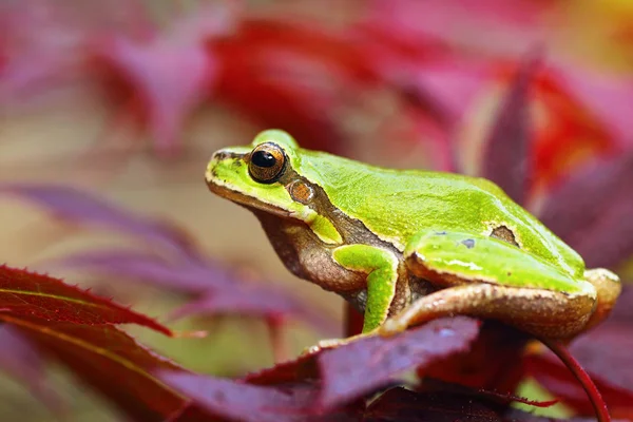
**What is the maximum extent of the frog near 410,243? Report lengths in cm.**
It's 3.8 cm long.

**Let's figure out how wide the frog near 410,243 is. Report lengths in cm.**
I'd say 1.5 cm.

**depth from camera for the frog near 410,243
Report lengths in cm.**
Roughly 8.6 cm.

